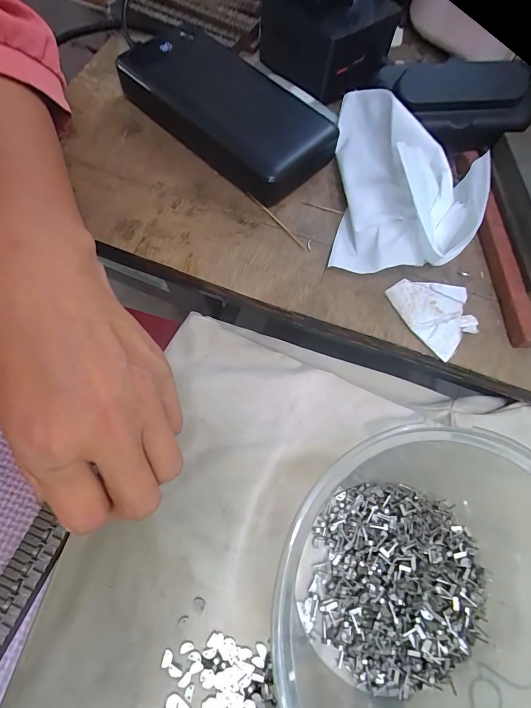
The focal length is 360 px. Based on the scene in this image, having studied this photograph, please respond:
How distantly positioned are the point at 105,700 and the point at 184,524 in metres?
0.079

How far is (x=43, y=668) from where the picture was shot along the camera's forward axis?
168mm

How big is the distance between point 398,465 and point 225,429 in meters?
0.103

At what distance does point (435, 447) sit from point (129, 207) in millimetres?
243

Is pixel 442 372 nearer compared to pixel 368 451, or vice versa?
pixel 368 451

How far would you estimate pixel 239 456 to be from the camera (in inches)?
8.01

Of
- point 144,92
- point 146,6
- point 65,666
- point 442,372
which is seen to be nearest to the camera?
point 65,666

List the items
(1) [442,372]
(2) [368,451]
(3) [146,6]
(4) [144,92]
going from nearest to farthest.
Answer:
(2) [368,451] → (1) [442,372] → (4) [144,92] → (3) [146,6]

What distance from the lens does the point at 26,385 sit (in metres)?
0.136

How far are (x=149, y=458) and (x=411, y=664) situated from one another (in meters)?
0.167

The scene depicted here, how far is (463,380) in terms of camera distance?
222 millimetres

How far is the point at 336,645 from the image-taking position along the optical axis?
185mm

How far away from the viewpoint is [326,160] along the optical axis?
0.258 m

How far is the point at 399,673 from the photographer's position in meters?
0.181

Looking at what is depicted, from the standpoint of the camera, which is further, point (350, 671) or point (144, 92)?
point (144, 92)

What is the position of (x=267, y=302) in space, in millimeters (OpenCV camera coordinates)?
(1, -31, 220)

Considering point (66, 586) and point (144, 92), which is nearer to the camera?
point (66, 586)

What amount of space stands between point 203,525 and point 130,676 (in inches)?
2.79

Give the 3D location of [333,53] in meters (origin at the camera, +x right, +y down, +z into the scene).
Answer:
(0.051, -0.224, 0.270)

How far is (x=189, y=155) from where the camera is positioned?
0.258 m

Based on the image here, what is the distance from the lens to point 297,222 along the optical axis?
0.239 m

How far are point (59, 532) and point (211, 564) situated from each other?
0.079m

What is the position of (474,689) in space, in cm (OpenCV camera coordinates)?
(10.6, 17.1, 18.5)
